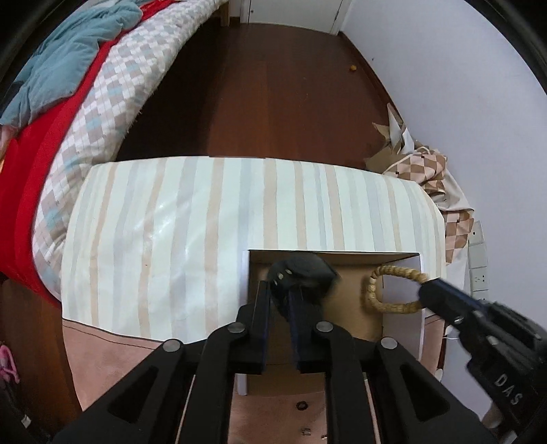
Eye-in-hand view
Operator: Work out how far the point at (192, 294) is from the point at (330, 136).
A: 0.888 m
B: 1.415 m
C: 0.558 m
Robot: A: 0.888 m
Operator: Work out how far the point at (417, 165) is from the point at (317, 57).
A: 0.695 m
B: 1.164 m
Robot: B: 1.164 m
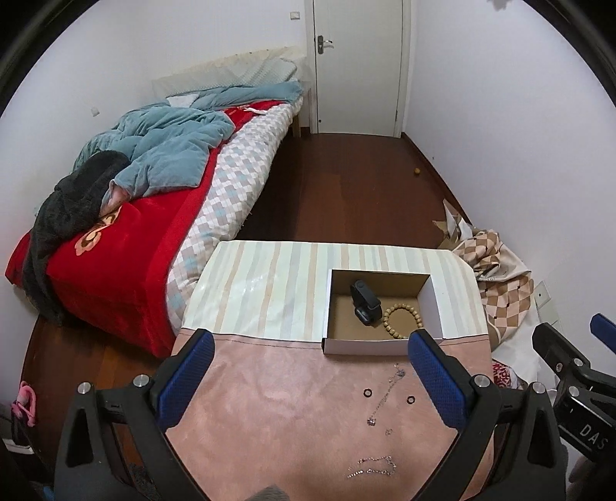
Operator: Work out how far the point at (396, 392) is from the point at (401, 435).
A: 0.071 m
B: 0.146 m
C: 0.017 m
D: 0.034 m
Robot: A: 0.071 m
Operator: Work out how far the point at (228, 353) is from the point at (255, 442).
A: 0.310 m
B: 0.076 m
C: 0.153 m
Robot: C: 0.153 m
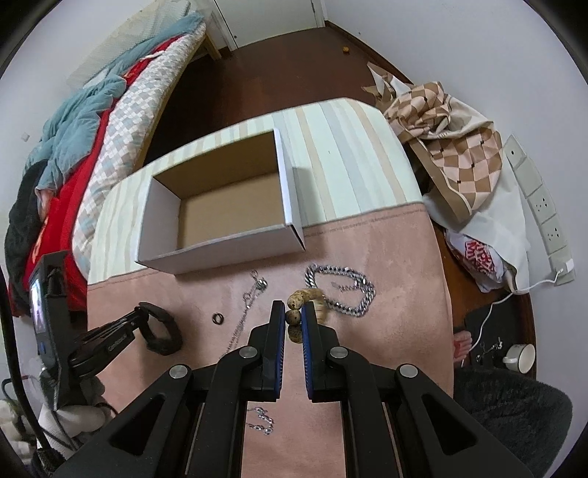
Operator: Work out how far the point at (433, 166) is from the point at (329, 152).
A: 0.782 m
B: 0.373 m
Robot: B: 0.373 m
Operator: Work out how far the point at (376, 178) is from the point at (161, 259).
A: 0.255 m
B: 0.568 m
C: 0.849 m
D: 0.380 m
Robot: A: 0.255 m
